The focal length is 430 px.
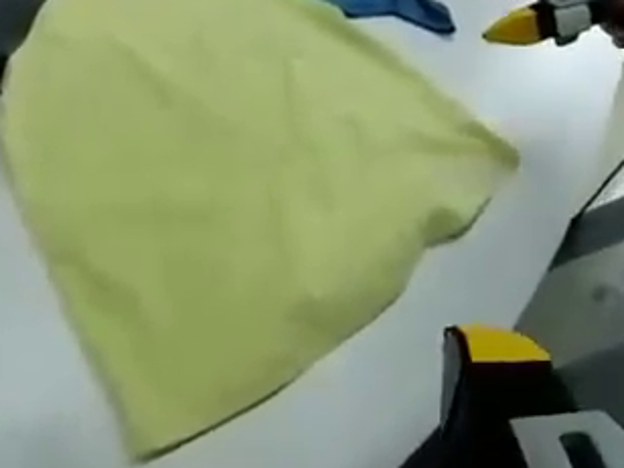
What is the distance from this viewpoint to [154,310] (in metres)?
0.195

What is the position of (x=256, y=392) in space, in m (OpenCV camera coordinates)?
(-0.022, 0.075, 0.194)

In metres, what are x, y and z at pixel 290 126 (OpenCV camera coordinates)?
(-0.014, -0.074, 0.292)

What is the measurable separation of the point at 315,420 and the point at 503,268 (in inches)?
6.96

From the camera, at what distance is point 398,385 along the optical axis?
8.75 inches

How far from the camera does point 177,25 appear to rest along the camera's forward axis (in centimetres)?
31.7

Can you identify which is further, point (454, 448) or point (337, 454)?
point (337, 454)

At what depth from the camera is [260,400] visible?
19.5cm

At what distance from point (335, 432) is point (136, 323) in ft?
0.363

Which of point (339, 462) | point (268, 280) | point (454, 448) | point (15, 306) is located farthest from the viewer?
point (268, 280)

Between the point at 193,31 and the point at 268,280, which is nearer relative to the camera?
the point at 268,280

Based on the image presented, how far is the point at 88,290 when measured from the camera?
0.188 m

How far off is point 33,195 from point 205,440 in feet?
0.519

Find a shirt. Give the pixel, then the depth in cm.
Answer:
[231,189], 24.7 cm

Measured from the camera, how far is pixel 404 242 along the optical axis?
27.2cm

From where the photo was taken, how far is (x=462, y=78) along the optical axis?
42.8cm

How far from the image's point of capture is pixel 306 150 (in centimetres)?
28.5

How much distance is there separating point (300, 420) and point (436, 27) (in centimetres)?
46.7
